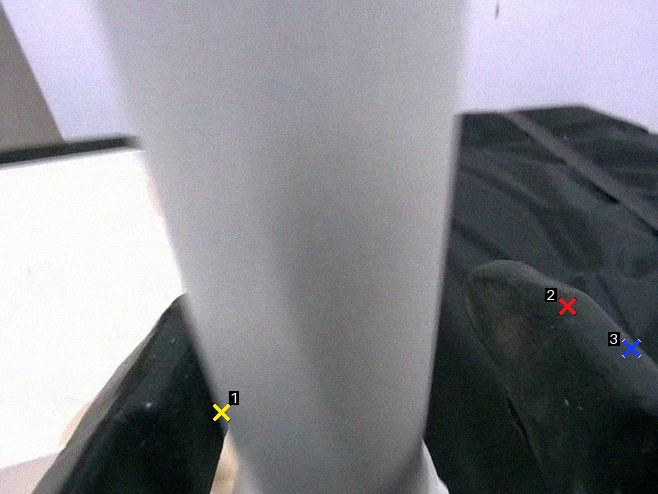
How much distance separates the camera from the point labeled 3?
Roughly 61 mm from the viewpoint.

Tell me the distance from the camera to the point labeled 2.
Approximately 68 mm.

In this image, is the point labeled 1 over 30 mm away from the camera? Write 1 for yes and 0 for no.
1

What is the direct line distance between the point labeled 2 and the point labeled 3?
Around 10 mm, point to point.

